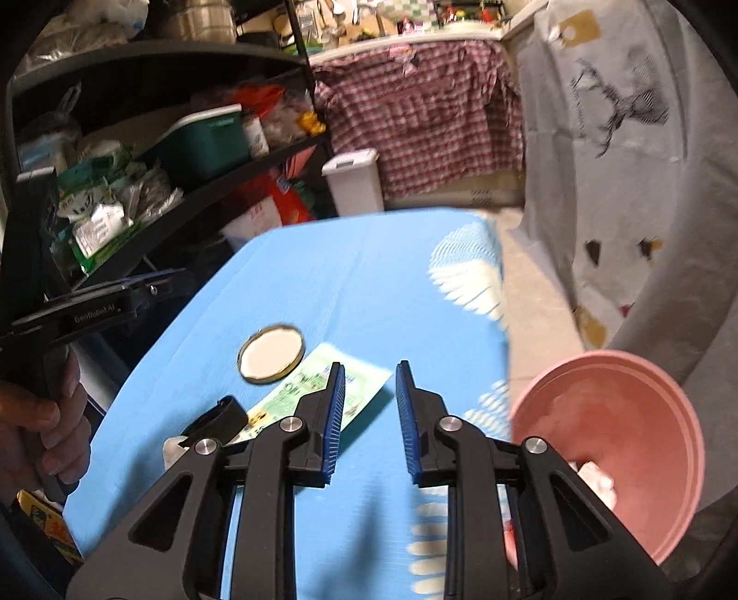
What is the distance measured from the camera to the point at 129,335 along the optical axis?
0.454 meters

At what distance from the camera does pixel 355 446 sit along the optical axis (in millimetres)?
192

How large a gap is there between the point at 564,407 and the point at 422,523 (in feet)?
0.767

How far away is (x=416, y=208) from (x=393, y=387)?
46.66 inches

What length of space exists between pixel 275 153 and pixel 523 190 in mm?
1044

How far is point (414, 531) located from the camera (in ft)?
0.435

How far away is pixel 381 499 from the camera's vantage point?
156mm

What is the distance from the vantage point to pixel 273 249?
0.505 meters

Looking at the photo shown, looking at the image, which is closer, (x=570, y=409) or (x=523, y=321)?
(x=570, y=409)

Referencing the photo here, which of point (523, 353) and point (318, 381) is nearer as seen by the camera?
point (318, 381)

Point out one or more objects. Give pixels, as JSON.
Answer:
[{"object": "pink bin", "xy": [614, 443]}]

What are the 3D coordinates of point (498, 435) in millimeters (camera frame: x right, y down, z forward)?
(91, 93, 168)

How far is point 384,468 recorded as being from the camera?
0.570 ft

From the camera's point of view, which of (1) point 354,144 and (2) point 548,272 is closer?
(2) point 548,272

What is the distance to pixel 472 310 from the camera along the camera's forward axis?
0.900ft

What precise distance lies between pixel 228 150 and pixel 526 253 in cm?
96.9

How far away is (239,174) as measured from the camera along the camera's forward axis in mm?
571

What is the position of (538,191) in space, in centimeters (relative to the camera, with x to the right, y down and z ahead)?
(58.4, -38.3, 79.4)
